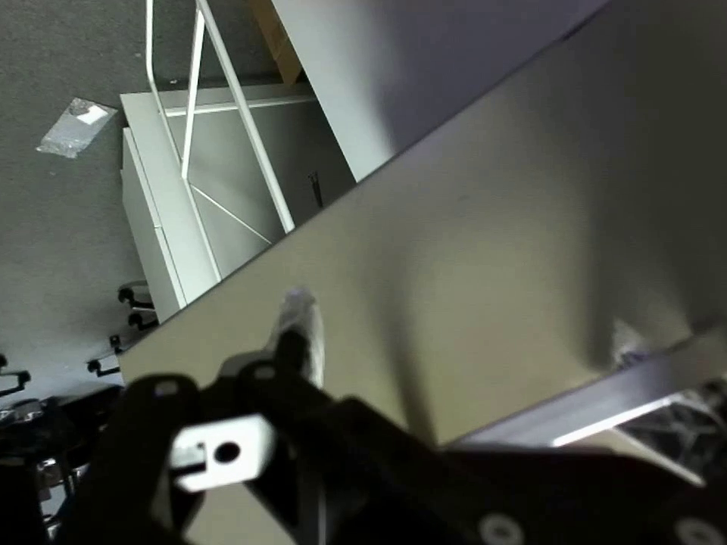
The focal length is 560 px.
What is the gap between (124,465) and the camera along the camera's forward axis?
0.293 ft

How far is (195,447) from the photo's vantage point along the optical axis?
0.107m

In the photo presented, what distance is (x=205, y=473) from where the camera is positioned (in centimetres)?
10.9

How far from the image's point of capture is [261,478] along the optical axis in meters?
0.116

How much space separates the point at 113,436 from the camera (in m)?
0.096

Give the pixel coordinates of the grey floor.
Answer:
[12, 212]

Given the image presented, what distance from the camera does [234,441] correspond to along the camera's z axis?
110mm

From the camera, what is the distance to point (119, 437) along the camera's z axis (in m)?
0.096

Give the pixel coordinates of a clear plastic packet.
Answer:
[73, 132]

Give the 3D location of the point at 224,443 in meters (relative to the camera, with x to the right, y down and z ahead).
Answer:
(-0.028, 0.034, 0.110)

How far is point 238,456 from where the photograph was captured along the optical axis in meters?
0.112
